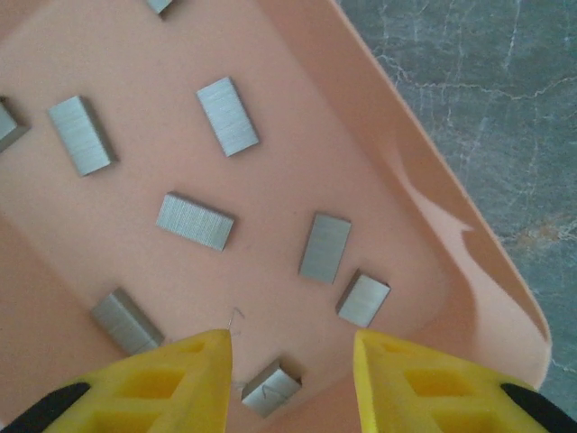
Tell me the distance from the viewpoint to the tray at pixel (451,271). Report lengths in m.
0.123m
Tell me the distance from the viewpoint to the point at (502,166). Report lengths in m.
0.120m
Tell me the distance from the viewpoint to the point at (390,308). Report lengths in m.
0.130m
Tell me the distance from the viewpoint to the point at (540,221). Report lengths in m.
0.124m
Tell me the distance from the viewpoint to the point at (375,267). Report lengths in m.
0.127m
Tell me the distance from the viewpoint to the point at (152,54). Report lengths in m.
0.115m
